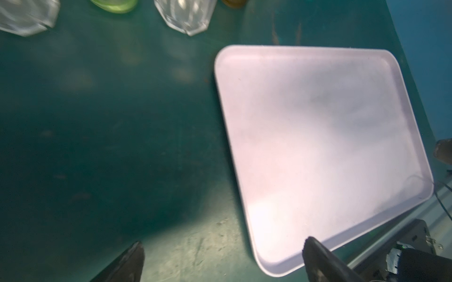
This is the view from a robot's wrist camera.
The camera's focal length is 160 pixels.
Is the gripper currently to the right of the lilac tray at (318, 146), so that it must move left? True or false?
False
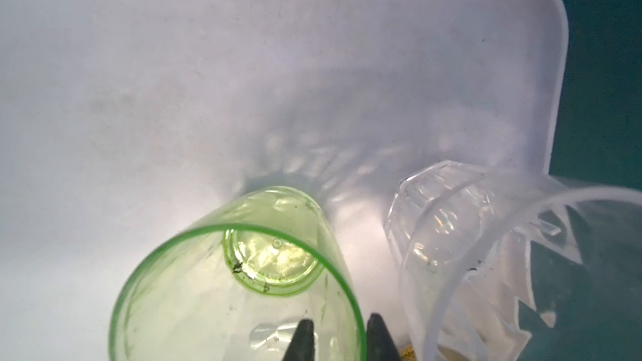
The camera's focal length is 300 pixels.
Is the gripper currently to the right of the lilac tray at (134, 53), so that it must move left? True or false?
True
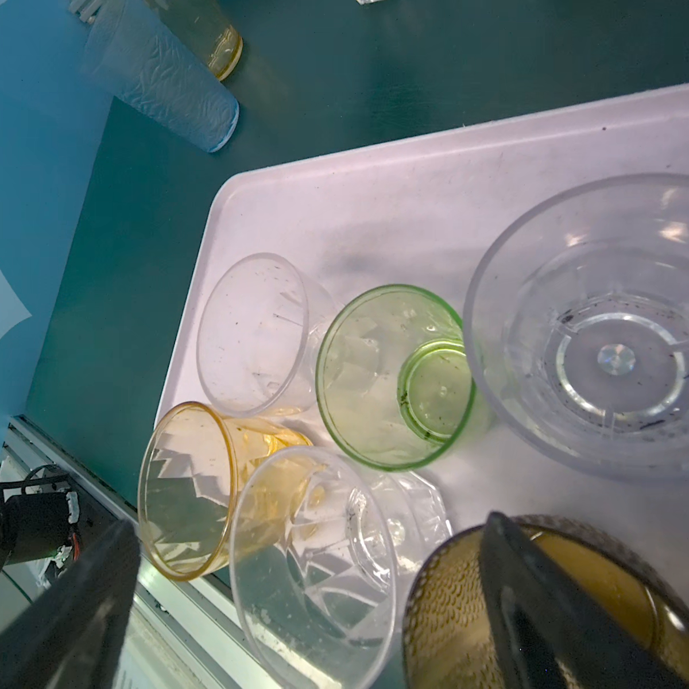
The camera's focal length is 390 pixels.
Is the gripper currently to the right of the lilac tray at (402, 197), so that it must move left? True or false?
False
